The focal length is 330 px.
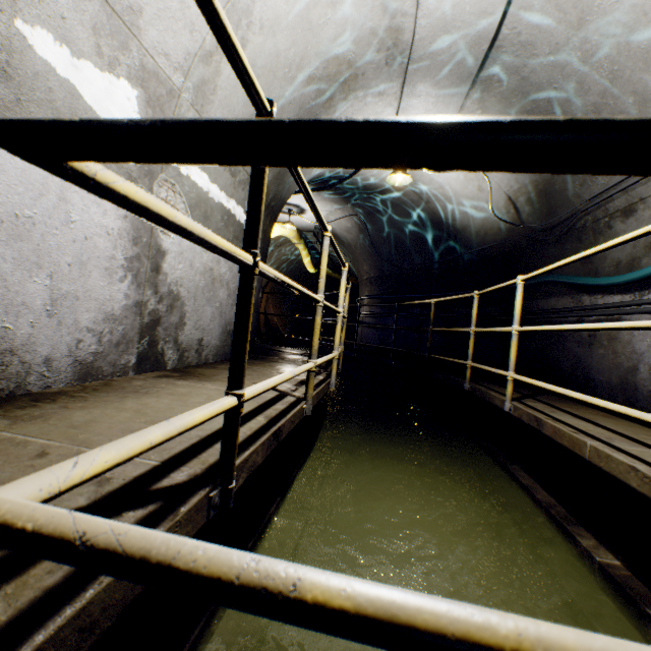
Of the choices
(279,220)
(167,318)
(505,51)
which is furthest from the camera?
(279,220)

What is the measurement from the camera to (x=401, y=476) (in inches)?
140

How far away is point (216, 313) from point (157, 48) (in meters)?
2.30

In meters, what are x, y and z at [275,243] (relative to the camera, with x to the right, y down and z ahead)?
(-1.92, -3.13, 12.44)

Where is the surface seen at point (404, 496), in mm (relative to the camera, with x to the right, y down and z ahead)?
(752, 1634, 3104)

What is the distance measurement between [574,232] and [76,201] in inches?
219

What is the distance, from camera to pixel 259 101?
100 centimetres

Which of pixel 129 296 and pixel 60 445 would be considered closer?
pixel 60 445

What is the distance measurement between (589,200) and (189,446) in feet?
17.3

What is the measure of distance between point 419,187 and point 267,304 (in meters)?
8.83

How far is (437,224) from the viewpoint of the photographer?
736 centimetres

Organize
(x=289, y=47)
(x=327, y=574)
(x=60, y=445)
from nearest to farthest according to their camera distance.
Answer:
(x=327, y=574)
(x=60, y=445)
(x=289, y=47)

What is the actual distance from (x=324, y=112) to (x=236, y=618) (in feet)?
16.7

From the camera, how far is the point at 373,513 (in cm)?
277

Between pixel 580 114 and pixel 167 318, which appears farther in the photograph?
pixel 580 114

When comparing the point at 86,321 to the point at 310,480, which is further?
the point at 310,480

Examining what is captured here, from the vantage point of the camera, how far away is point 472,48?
357 cm

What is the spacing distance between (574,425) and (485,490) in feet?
4.54

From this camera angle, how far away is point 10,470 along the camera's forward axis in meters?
0.98

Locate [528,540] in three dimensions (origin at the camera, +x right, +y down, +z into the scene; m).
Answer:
(1.53, 1.63, 2.46)

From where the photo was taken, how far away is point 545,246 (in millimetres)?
5020

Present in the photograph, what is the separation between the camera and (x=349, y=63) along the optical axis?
3.78 metres

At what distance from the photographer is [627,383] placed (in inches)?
140
